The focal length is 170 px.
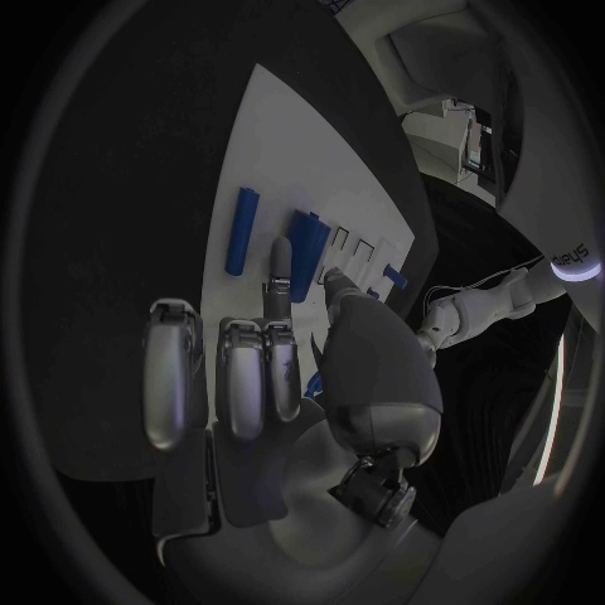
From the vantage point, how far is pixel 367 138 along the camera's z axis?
0.147 meters

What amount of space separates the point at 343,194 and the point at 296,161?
65 millimetres

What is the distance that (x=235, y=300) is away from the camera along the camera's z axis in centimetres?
14.8

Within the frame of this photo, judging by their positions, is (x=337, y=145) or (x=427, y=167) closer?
(x=337, y=145)

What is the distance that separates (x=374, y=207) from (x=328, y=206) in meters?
0.089

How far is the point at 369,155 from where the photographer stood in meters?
0.161

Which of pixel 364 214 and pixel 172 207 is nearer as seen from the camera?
pixel 172 207

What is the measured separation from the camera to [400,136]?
0.174m

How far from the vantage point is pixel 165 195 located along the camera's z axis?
81mm

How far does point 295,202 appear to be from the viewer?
13.9 cm

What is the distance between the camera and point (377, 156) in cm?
16.8

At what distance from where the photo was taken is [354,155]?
150 mm

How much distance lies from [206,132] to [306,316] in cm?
19.1

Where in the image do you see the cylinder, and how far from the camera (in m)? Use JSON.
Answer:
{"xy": [303, 237], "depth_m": 0.130}

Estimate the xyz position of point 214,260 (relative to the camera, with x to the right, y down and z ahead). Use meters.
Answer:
(-0.065, -0.026, 0.121)

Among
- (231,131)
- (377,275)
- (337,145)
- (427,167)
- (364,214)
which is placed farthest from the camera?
(427,167)

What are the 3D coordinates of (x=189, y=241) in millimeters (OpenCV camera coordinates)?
(-78, -35, 104)

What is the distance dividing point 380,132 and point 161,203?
23.0cm
